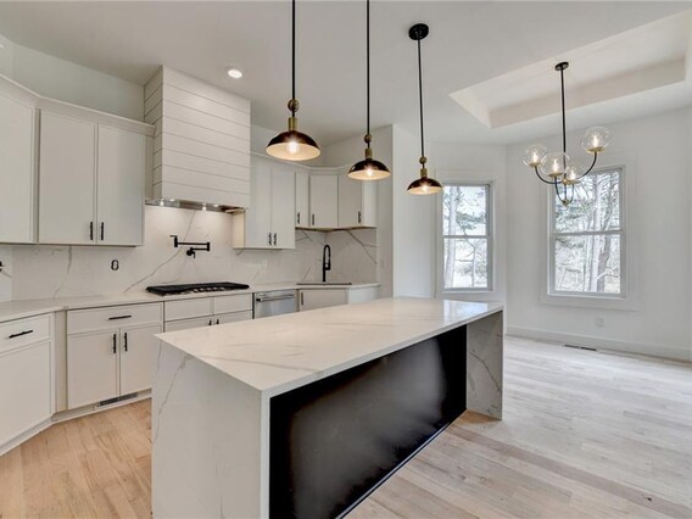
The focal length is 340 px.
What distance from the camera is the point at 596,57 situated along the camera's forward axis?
10.5ft

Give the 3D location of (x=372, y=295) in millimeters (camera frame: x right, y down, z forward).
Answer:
(339, 458, 4291)

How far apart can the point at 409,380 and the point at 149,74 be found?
11.4 feet

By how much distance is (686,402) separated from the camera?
9.09 ft

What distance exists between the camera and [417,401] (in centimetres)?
220

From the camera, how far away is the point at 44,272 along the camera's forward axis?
2.82 metres

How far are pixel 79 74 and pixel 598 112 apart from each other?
213 inches

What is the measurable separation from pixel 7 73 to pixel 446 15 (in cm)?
334

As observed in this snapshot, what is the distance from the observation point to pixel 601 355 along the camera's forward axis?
162 inches

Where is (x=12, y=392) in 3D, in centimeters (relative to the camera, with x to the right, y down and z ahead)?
(-209, 84, 216)

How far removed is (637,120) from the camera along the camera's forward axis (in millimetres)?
4115

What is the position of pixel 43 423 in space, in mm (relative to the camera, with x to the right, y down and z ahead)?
(-2140, 1161, 2432)

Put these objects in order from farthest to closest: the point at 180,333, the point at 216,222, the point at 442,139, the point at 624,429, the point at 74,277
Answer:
the point at 442,139 → the point at 216,222 → the point at 74,277 → the point at 624,429 → the point at 180,333

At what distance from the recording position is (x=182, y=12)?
2.36 meters

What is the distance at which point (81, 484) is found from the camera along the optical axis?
6.12ft

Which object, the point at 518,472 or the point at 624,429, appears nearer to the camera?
the point at 518,472

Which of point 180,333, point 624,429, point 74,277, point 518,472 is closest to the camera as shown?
point 180,333

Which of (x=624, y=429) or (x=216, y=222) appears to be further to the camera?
(x=216, y=222)

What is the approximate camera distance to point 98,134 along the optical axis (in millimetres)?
2845

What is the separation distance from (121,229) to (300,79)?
2.12m

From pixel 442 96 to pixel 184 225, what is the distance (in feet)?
10.0

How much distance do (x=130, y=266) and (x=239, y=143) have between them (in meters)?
1.60

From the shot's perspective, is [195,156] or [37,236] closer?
[37,236]
